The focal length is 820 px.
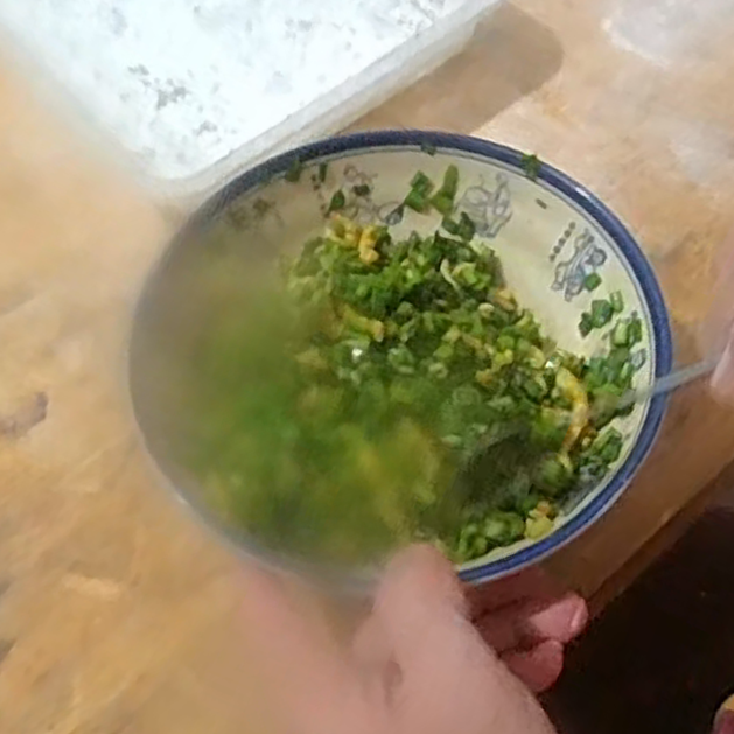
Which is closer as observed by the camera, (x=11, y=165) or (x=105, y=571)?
(x=105, y=571)

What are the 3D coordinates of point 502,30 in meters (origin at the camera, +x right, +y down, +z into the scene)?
(0.079, -0.195, 0.475)

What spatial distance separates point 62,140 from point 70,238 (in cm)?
6.9

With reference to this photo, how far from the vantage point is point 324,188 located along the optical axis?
0.344 metres

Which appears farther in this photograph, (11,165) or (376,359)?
(11,165)

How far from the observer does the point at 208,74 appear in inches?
18.31

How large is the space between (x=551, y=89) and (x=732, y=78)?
0.319ft

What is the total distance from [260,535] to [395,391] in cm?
6.4

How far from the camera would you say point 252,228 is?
1.109ft

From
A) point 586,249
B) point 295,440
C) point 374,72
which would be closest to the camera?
point 295,440

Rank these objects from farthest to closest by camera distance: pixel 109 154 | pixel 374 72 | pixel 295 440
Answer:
1. pixel 109 154
2. pixel 374 72
3. pixel 295 440

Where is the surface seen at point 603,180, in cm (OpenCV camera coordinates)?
(11.6, -9.2, 40.1)

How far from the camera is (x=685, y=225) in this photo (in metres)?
0.393

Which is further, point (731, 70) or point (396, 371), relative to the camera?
point (731, 70)

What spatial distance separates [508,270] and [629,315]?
0.062 meters

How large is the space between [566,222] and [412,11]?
0.730 ft

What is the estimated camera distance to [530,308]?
1.112 ft

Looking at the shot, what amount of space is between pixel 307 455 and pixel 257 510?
0.023 m

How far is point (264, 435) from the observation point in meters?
0.268

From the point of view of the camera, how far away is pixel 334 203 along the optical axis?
34.8 cm

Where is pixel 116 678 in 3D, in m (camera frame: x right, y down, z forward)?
(-0.090, 0.111, 0.297)

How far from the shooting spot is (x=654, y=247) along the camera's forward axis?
390 mm

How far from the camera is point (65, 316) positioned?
394 mm
